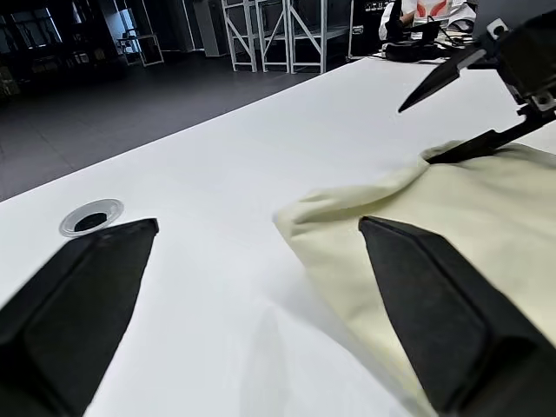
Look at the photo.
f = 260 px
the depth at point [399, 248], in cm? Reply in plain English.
The camera sees point [399, 248] at a depth of 7.4 cm.
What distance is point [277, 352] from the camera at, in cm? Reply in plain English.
Point [277, 352] lies at roughly 15.6 cm from the camera.
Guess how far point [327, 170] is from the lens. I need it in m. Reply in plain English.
Seen from the camera, point [327, 170] lies at a depth of 0.328 m.
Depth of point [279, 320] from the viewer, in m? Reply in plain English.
The distance between the lens and point [279, 320] is 0.173 m.
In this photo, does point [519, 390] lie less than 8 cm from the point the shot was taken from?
yes
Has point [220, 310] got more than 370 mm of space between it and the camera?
no
